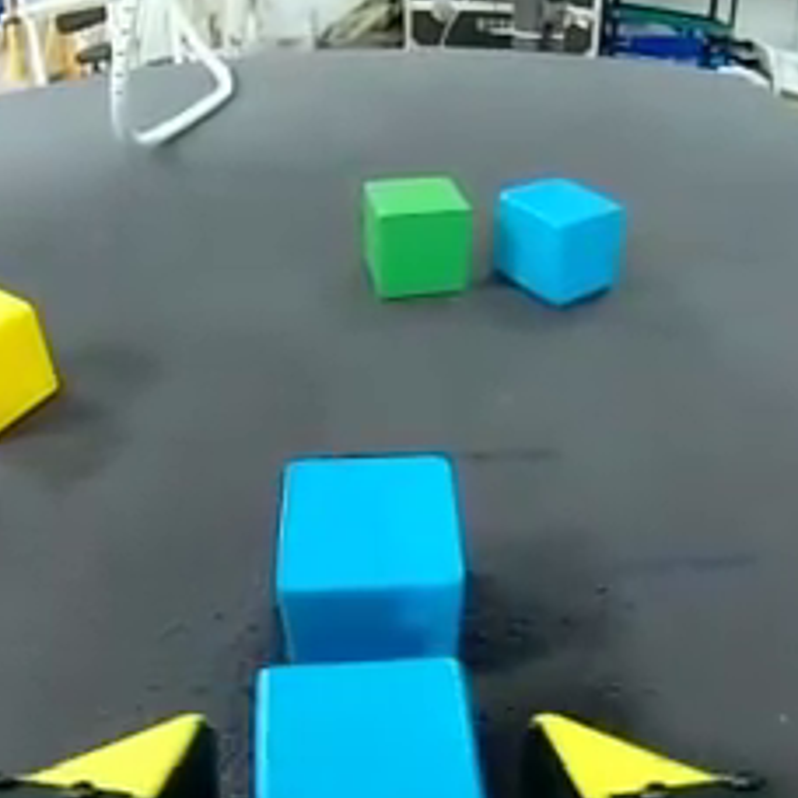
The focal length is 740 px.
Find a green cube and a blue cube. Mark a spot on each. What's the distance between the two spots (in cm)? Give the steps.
Green cube: pixel (418, 215), depth ≈ 22.0 cm
Blue cube: pixel (369, 782), depth ≈ 8.9 cm
Gap in the image plane ≈ 11.8 cm
Depth gap = 22.0 − 8.9 = 13.1 cm
Distance = √(gap in the image plane² + depth gap²) = √(11.8² + 13.1²) = 17.6 cm
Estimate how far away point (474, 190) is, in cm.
30.4
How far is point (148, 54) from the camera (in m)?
3.197
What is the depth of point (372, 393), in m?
0.198
